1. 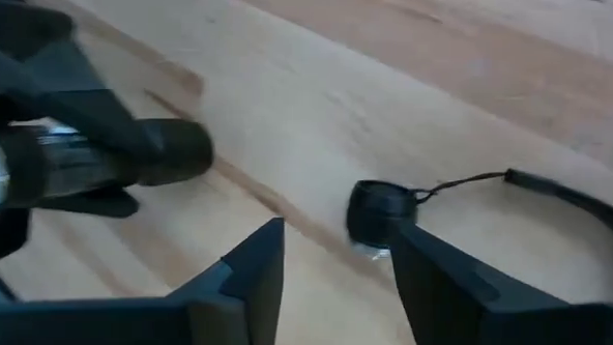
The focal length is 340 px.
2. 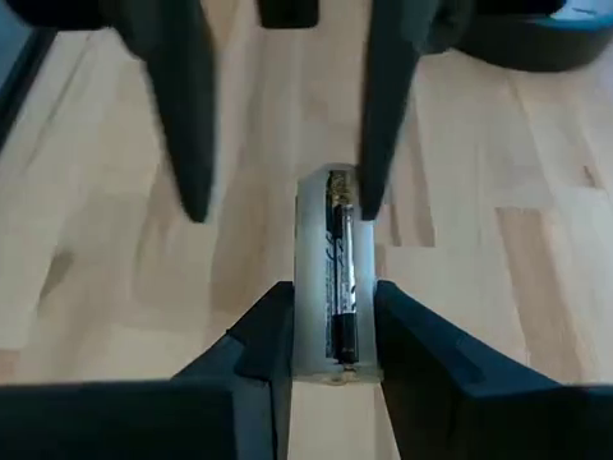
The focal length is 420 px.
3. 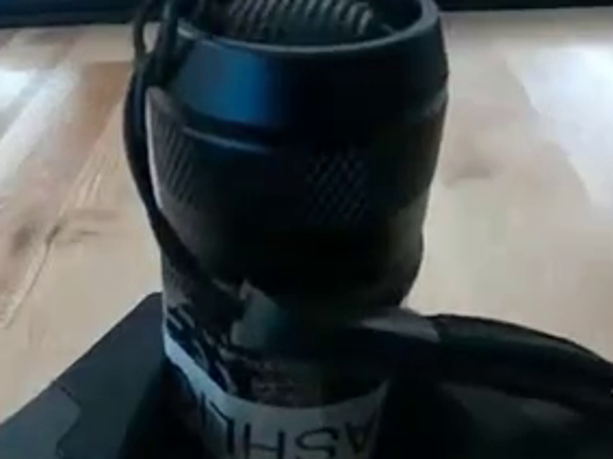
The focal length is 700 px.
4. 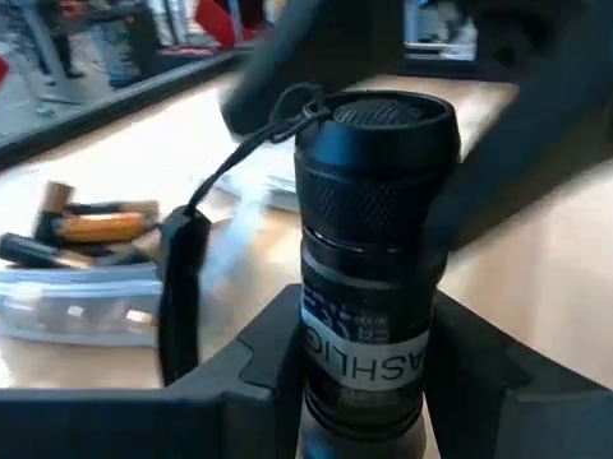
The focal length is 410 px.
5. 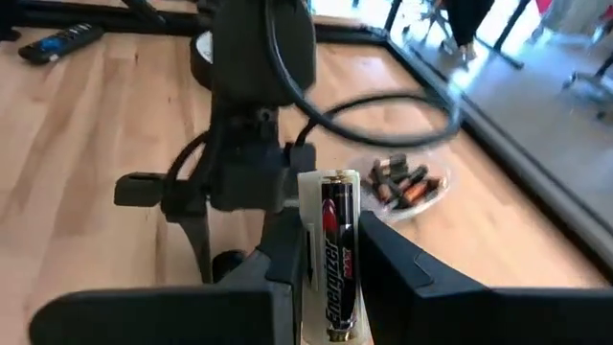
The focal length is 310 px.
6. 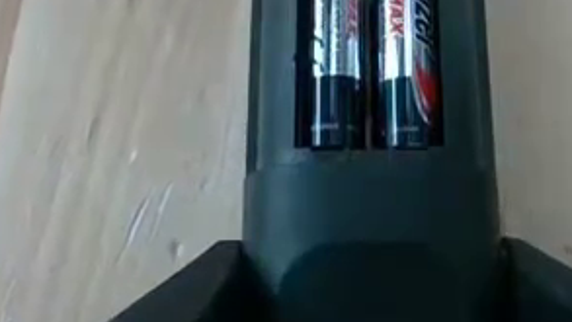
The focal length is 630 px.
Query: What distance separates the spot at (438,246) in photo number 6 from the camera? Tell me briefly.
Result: 88 millimeters, roughly.
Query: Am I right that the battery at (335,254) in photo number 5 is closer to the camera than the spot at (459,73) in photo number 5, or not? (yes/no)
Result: yes
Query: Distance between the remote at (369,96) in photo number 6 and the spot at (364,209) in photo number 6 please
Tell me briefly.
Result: Close to 19 millimeters.
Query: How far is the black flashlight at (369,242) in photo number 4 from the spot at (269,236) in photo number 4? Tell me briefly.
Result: Somewhere around 209 millimeters.
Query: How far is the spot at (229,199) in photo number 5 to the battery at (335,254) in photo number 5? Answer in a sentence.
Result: I'd say 121 millimeters.
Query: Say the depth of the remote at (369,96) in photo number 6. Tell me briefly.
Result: Roughly 98 millimeters.
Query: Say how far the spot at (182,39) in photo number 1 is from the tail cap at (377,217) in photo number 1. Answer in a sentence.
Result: My estimate is 166 millimeters.
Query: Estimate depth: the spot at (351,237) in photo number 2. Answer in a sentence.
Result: Its depth is about 105 millimeters.
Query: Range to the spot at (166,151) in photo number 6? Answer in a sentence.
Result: I'd estimate 123 millimeters.
